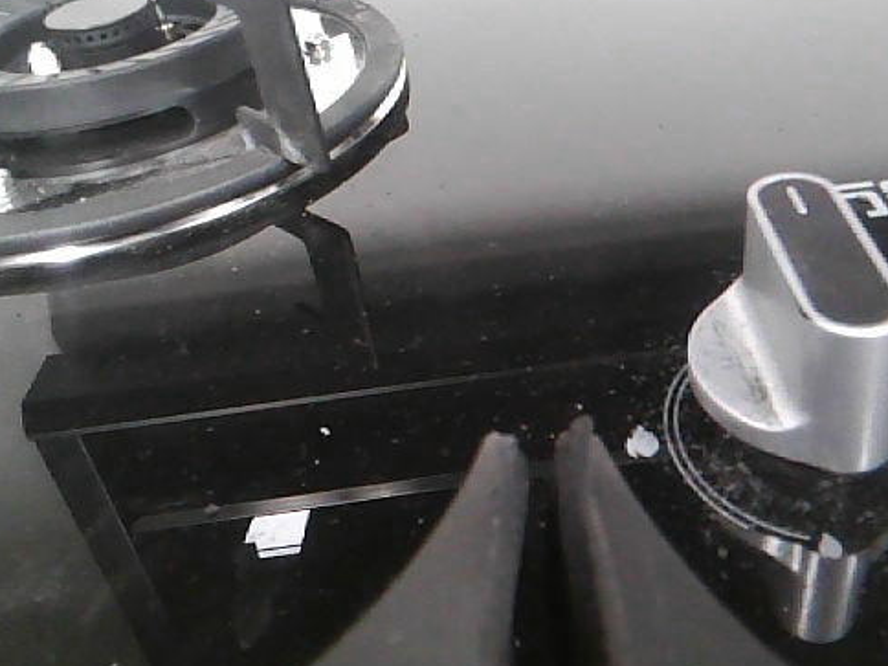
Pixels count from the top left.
For the fingers to line up with the silver knob, the hand should shift 45mm to the right.
Seen from the wrist camera, the silver knob sits off the gripper axis vertically, at 3mm up.
The fingertips would come level with the silver knob after a forward move of 29mm.
